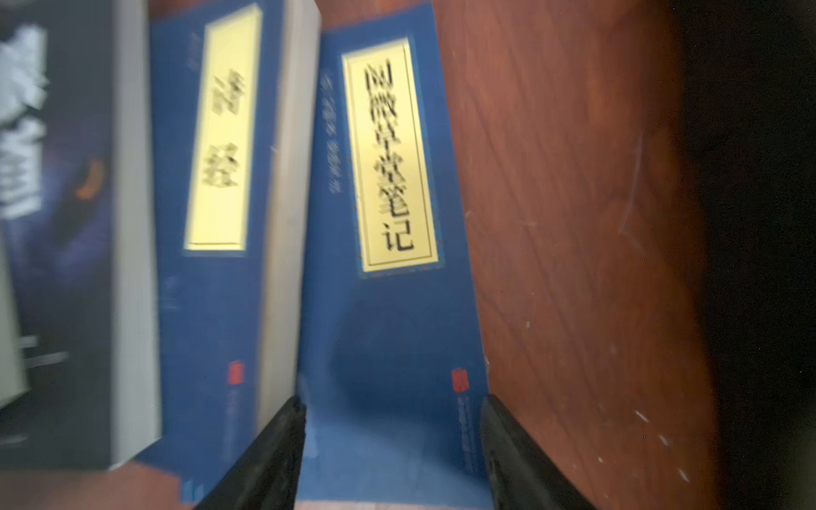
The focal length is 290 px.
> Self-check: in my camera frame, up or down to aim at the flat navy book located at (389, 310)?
Up.
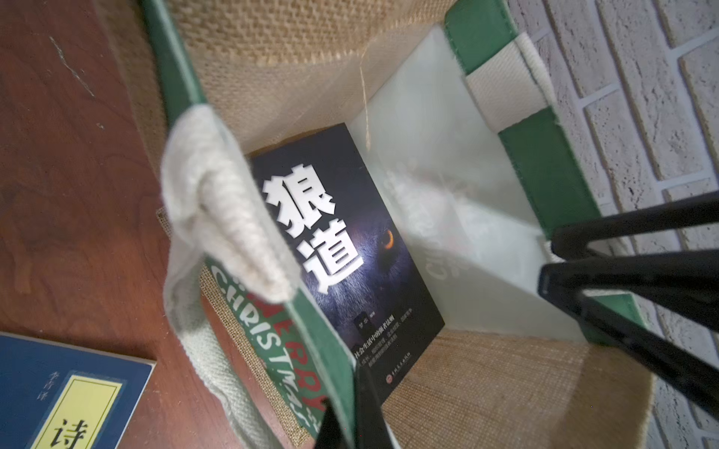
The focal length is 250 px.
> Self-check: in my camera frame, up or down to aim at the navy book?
Down.
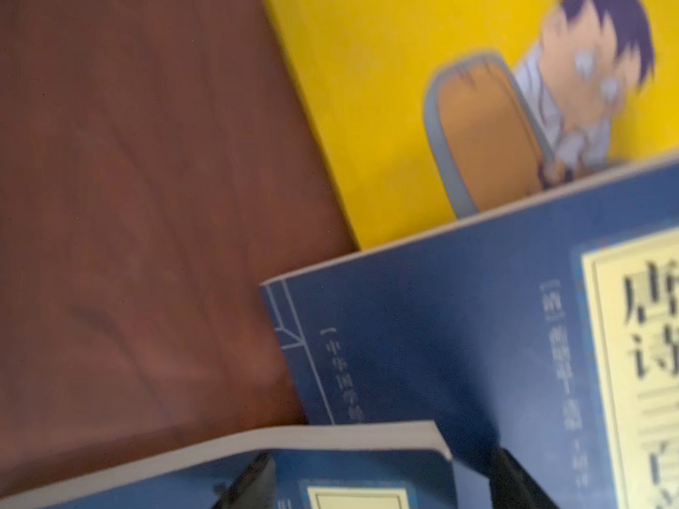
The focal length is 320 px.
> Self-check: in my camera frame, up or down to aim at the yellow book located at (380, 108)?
Up.
